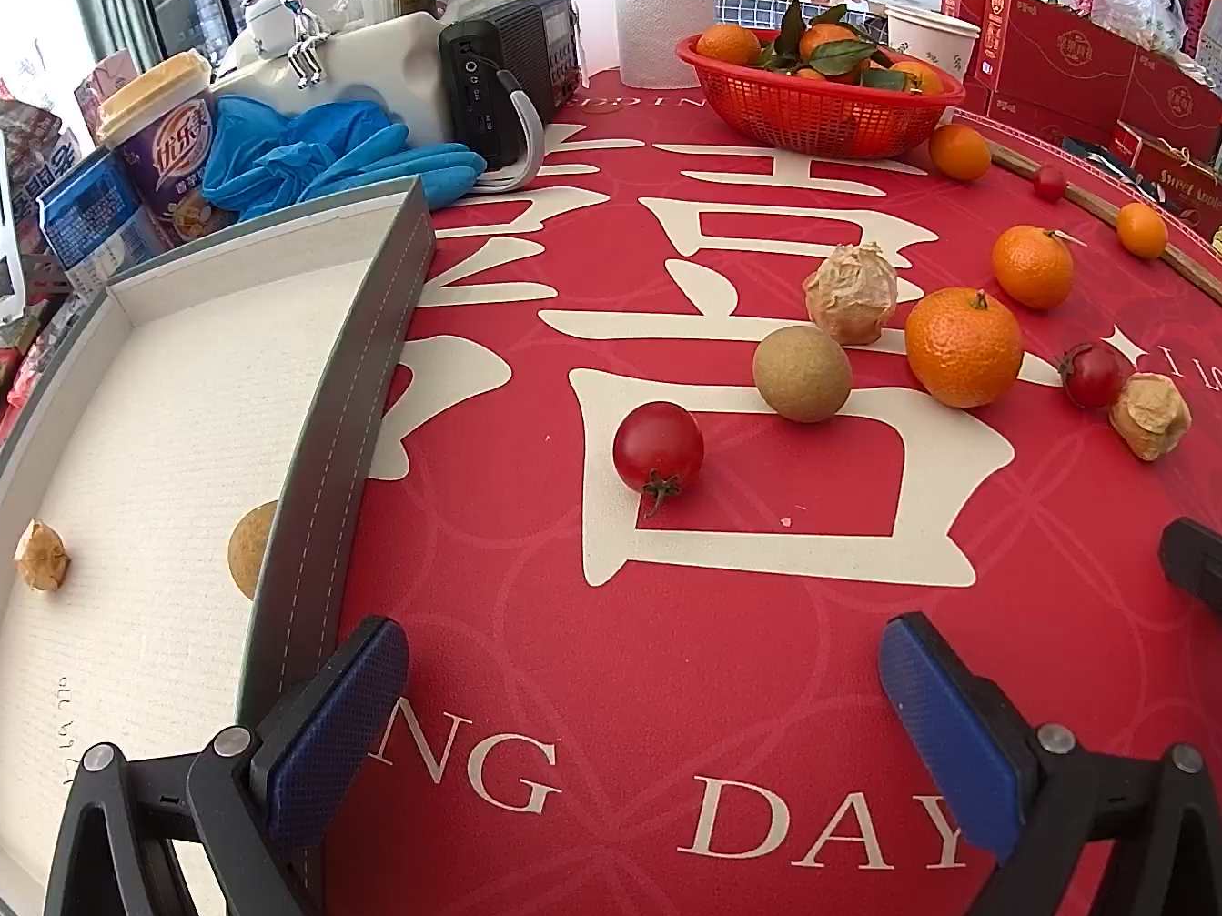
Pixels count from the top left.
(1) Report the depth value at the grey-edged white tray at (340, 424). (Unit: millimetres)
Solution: Approximately 129mm
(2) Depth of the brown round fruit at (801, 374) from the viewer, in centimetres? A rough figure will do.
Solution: Approximately 13cm
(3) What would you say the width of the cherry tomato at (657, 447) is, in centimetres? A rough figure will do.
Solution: Approximately 2cm
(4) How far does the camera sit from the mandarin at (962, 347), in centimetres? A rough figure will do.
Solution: Approximately 13cm
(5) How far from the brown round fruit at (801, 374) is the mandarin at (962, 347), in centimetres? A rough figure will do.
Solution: Approximately 5cm
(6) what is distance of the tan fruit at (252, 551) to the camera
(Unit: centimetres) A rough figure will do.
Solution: Approximately 10cm
